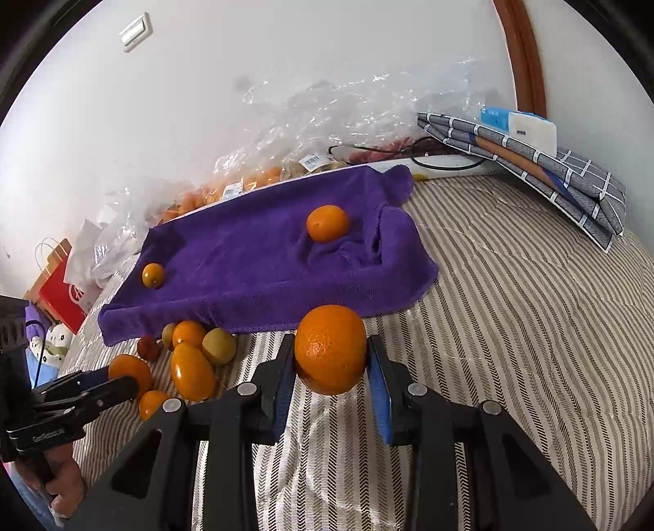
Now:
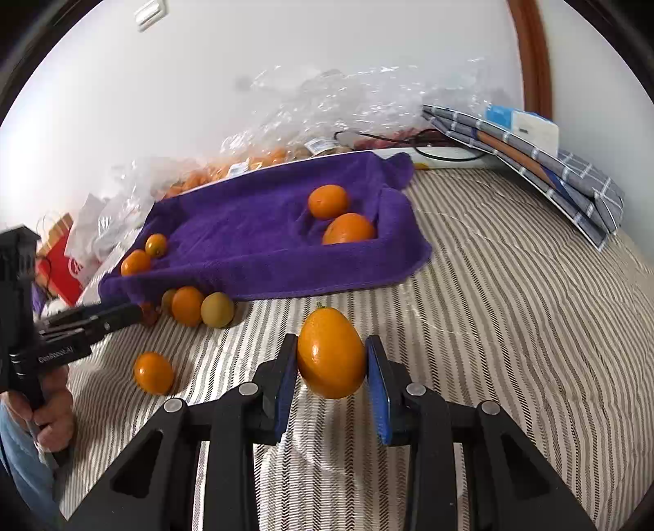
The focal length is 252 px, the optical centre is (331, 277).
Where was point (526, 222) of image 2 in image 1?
[531, 230]
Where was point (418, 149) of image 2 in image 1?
[415, 160]
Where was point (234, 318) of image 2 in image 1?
[237, 354]
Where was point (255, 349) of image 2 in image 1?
hidden
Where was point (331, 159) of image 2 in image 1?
[327, 177]
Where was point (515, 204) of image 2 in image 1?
[519, 211]
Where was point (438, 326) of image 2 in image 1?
[450, 353]
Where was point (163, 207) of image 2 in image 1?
[159, 233]
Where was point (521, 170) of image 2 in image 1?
[523, 174]
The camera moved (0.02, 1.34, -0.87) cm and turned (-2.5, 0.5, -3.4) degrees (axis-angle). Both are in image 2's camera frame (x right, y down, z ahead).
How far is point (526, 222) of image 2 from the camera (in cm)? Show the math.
In image 1: (531, 230)
Lens distortion: too large to triangulate
Depth ~ 19.8 cm
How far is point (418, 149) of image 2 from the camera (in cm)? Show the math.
In image 1: (415, 160)
Lens distortion: too large to triangulate
Depth ~ 30.1 cm
